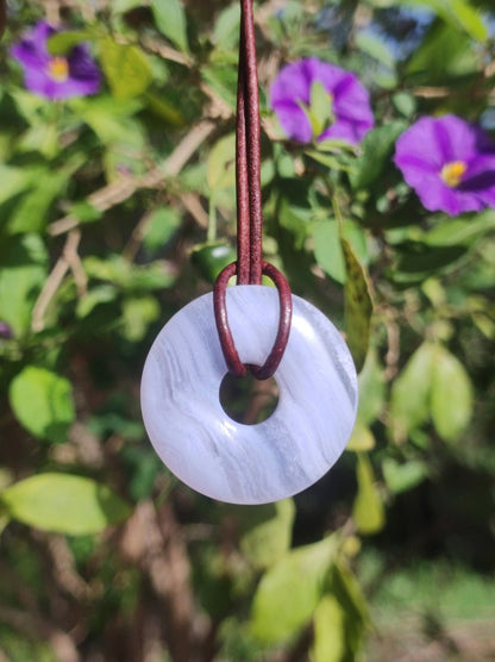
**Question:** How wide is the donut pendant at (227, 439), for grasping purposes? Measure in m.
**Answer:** 0.042

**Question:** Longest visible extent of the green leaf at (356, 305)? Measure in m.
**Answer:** 0.029

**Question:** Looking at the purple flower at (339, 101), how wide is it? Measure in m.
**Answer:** 0.027

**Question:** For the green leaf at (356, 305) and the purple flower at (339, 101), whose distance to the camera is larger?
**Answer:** purple flower

